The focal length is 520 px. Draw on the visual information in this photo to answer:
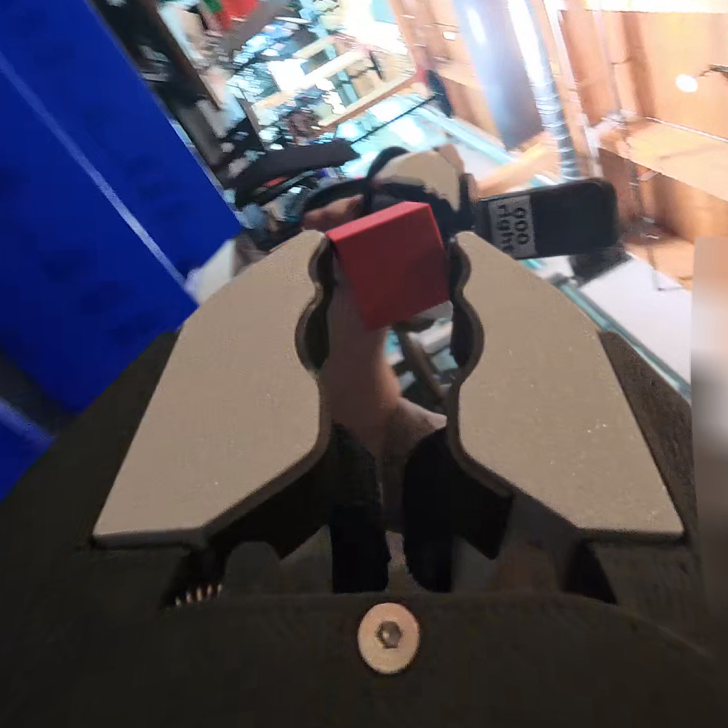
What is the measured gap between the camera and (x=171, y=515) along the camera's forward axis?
70 mm

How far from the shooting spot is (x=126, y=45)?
1966 mm

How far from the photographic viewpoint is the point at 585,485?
0.07 metres

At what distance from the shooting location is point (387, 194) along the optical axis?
0.735 feet

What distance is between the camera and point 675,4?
2607mm

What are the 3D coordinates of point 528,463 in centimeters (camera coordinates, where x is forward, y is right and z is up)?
(7.2, 2.2, -1.2)

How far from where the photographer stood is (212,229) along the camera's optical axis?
0.46 metres

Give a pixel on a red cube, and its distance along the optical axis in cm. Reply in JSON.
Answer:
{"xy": [390, 279], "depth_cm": 12.5}

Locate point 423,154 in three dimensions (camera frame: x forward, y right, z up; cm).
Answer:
(23.1, 2.8, 10.0)

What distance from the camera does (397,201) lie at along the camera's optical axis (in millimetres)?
219

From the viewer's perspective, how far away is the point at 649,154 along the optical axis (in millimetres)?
3690

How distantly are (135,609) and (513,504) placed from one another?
0.04 meters

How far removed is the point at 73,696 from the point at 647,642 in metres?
0.05
